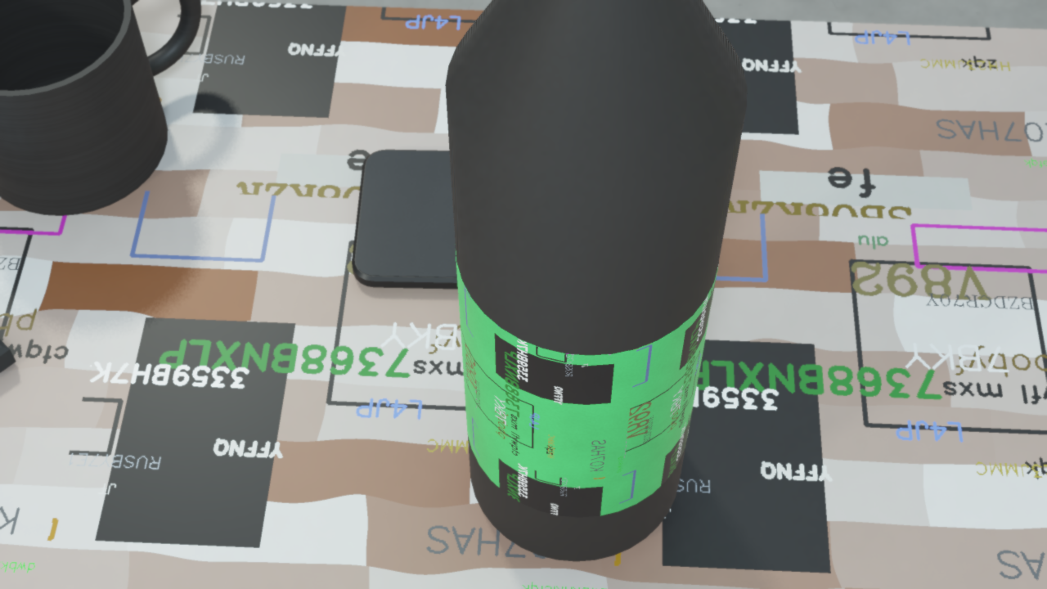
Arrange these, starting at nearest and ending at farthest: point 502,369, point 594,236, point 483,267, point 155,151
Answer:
point 594,236 → point 483,267 → point 502,369 → point 155,151

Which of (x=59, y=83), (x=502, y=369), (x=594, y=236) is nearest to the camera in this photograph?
(x=594, y=236)

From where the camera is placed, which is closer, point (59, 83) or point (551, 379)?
point (551, 379)

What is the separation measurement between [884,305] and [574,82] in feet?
1.051

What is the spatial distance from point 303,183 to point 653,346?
0.931ft

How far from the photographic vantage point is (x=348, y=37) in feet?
2.530

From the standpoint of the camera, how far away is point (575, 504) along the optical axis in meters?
0.565

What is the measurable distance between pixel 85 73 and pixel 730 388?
308 millimetres

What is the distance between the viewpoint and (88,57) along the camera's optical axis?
2.435 ft

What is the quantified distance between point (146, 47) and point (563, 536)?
351 millimetres

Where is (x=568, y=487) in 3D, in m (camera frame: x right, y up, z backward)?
(0.017, -0.071, -0.554)

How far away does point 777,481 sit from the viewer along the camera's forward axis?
627 millimetres

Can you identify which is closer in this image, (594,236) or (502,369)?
(594,236)

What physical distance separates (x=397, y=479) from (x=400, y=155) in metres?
0.168

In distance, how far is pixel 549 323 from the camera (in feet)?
1.534

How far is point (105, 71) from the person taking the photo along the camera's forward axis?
2.142 feet

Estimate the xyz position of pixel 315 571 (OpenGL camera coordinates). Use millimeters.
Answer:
(-83, -111, -604)

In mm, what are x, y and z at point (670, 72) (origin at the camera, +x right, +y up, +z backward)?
(39, 59, -404)

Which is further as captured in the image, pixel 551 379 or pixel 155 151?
pixel 155 151

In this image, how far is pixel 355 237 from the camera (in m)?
0.690

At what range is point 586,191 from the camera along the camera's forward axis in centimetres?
41.4

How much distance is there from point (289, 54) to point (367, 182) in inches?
3.98

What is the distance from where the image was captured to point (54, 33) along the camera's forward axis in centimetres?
72.7
